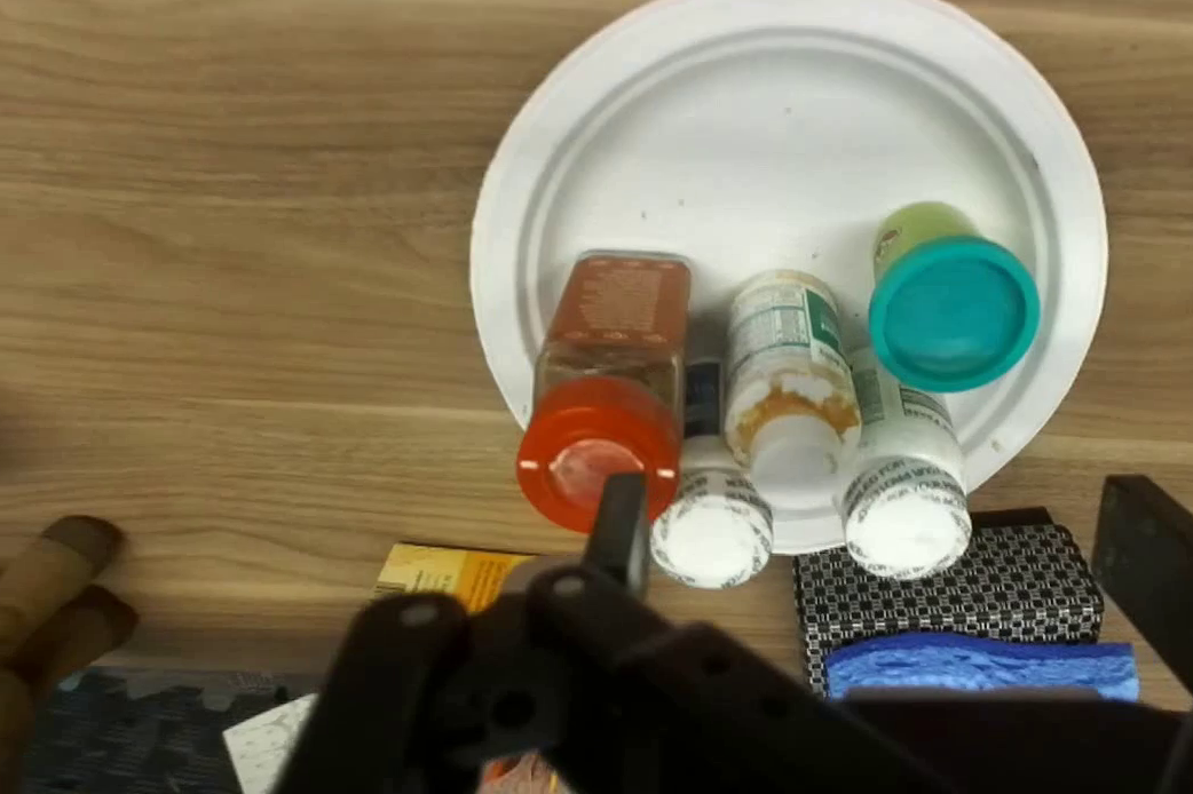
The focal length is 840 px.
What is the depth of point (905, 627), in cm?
32.1
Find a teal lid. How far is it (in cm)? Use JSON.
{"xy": [953, 312], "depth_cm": 25.3}
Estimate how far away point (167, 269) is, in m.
0.31
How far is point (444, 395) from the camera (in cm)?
34.3
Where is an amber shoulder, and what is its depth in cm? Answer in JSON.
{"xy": [788, 394], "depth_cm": 24.7}
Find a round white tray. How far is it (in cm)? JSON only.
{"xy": [772, 119], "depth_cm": 28.0}
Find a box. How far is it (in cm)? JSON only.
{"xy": [958, 593], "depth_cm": 32.8}
